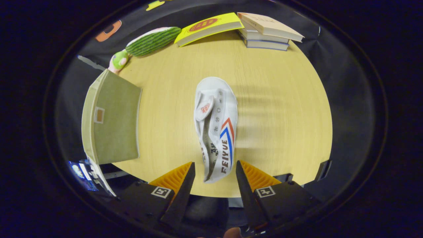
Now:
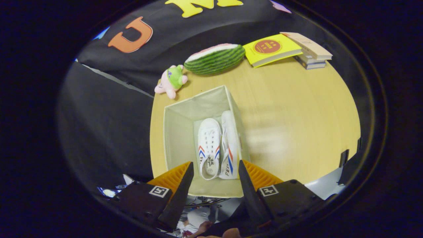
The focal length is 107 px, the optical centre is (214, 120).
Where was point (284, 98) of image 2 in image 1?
[286, 84]
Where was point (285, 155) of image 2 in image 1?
[281, 139]
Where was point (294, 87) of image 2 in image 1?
[295, 77]
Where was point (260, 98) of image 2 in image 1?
[263, 77]
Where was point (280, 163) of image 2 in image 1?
[275, 146]
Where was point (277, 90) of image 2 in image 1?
[280, 75]
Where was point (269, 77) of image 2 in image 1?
[274, 63]
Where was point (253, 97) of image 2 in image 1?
[256, 75]
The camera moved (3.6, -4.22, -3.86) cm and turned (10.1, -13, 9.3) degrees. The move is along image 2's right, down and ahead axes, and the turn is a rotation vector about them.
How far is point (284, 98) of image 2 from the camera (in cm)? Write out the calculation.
Same point in image 1: (286, 84)
Lens distortion: too large to triangulate
Depth by eye ≈ 23.3 cm
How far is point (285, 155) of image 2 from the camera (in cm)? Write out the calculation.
Same point in image 1: (281, 139)
Lens distortion: too large to triangulate
Depth by eye ≈ 18.9 cm
